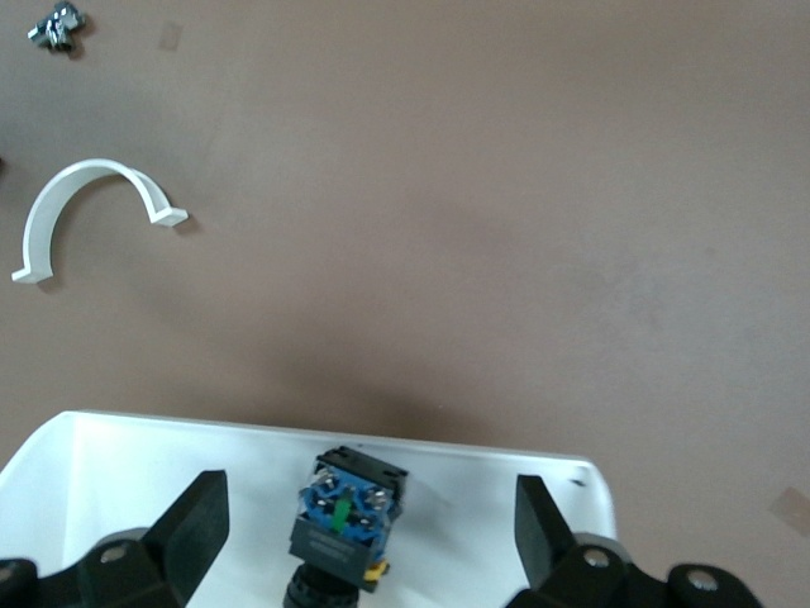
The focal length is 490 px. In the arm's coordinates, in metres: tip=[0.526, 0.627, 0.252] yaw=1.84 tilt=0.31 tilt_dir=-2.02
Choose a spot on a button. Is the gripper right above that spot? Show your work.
Button: at (367, 497)
Where the gripper would land: (406, 455)
Gap right in the picture ≈ -0.010 m
Gap up in the picture ≈ -0.012 m
Picture right, in the arm's axes = (cos(yaw), sin(yaw)) = (cos(1.84), sin(1.84)) = (-0.266, 0.964)
Picture up, in the arm's axes = (-sin(yaw), cos(yaw)) = (-0.964, -0.266)
Move = gap right * picture right + gap up * picture up = -0.010 * (-0.266, 0.964) + (-0.012) * (-0.964, -0.266) = (0.014, -0.006) m
Goal = tip + move = (0.526, 0.627) + (0.014, -0.006) = (0.540, 0.621) m
Distance to move = sqrt(0.014^2 + (-0.006)^2) = 0.015 m
Lined up (within 0.02 m)? 0.015 < 0.02, so yes
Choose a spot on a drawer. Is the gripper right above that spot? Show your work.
Drawer: at (139, 475)
Where the gripper would land: (406, 455)
Gap right in the picture ≈ -0.137 m
Gap up in the picture ≈ -0.016 m
Picture right, in the arm's axes = (cos(yaw), sin(yaw)) = (cos(1.84), sin(1.84)) = (-0.266, 0.964)
Picture up, in the arm's axes = (-sin(yaw), cos(yaw)) = (-0.964, -0.266)
Move = gap right * picture right + gap up * picture up = -0.137 * (-0.266, 0.964) + (-0.016) * (-0.964, -0.266) = (0.052, -0.128) m
Goal = tip + move = (0.526, 0.627) + (0.052, -0.128) = (0.578, 0.499) m
Distance to move = sqrt(0.052^2 + (-0.128)^2) = 0.138 m
Lined up (within 0.02 m)? 0.138 >= 0.02, so no
